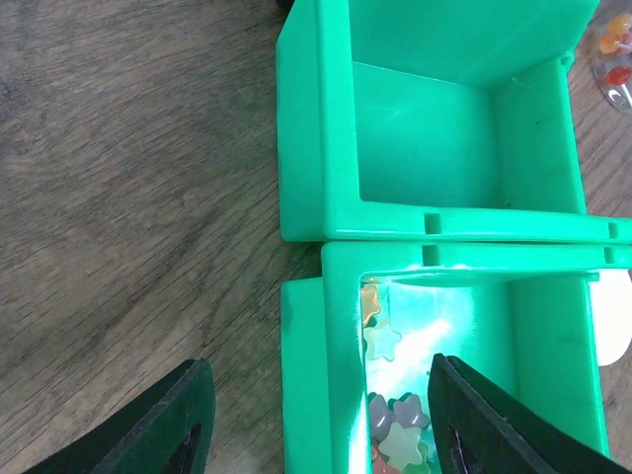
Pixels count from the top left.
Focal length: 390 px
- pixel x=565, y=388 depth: 0.203 metres
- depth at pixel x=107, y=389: 0.150 metres
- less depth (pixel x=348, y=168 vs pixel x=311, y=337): pixel x=348, y=168
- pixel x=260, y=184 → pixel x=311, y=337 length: 0.080 metres
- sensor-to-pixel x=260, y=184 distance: 0.185 metres
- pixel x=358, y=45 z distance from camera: 0.197 metres
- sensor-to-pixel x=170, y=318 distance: 0.162 metres
